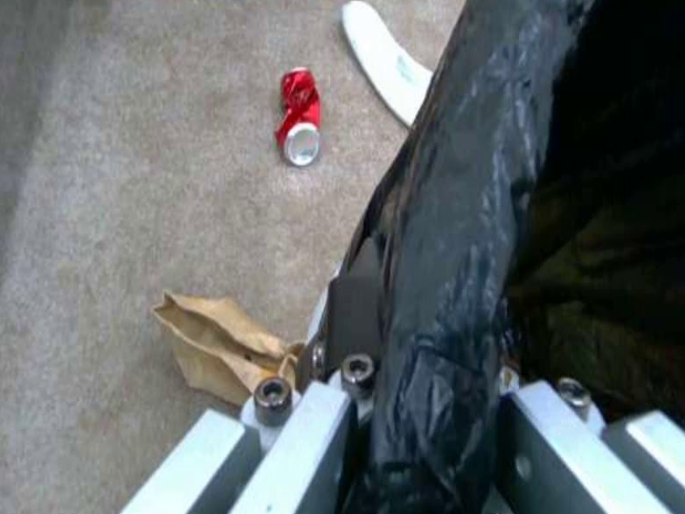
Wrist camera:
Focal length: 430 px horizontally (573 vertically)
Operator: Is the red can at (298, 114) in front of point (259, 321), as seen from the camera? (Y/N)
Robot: N
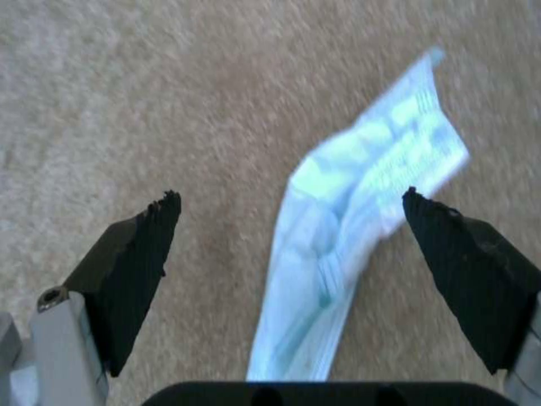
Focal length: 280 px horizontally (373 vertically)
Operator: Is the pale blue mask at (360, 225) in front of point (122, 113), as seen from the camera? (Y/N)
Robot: Y
